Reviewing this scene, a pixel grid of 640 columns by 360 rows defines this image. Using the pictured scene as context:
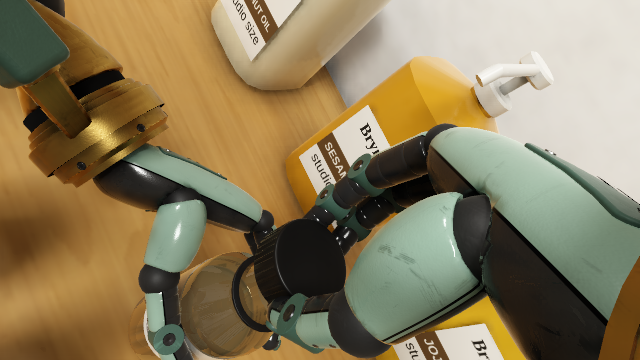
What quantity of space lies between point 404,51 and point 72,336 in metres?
0.441

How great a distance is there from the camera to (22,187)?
241mm

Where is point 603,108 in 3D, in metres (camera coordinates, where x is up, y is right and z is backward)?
(0.069, 0.275, -0.350)

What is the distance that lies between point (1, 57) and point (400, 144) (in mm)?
121

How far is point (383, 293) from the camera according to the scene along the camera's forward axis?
8.1 cm

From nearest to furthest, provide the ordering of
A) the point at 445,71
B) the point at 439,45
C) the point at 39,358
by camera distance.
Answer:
the point at 39,358
the point at 445,71
the point at 439,45

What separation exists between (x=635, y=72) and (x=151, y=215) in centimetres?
44.3

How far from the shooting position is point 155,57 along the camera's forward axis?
0.352 meters

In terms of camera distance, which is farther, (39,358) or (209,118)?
(209,118)

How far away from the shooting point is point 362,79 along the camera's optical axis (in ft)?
1.680

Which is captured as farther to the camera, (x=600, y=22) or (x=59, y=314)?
(x=600, y=22)

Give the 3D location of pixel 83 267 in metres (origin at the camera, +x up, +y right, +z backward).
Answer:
(-0.059, -0.160, -0.244)

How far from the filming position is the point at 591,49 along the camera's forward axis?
0.346m

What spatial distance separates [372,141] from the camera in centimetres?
31.4

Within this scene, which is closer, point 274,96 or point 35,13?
point 35,13

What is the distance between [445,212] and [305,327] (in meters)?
0.056

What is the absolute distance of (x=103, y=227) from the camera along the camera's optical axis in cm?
26.2

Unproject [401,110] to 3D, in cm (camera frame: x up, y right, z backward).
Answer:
(5.6, 6.6, -29.1)

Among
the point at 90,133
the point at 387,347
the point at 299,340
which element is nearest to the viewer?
the point at 387,347

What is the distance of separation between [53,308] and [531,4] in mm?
483

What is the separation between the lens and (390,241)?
0.267 ft

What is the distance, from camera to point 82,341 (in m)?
0.228
